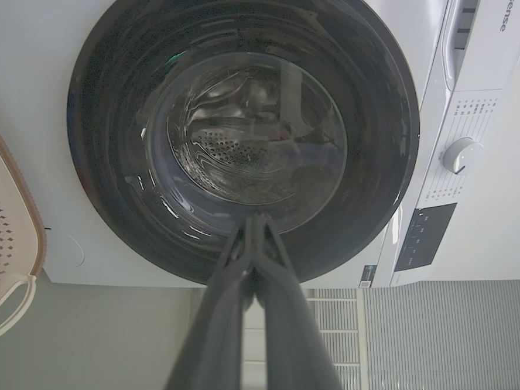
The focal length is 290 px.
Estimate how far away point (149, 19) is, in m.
0.327
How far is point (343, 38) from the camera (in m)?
0.335
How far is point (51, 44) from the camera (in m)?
0.369
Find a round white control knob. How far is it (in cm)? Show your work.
Location: (459, 156)
Endpoints: (454, 173), (471, 139)
Apparent span = sqrt((471 - 454)**2 + (173 - 139)**2) = 38 px
Physical span ~ 5.8 cm
Distance = focal length * physical span / apparent span = 290 * 5.8 / 38 = 44.3 cm
